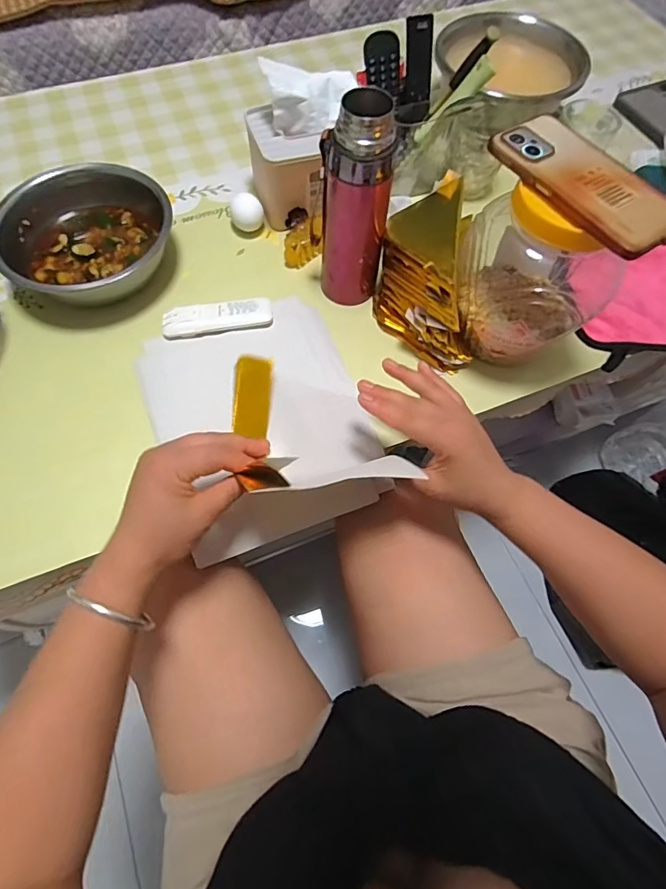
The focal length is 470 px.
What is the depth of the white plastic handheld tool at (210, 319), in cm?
54.0
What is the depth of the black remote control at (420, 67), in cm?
59.7
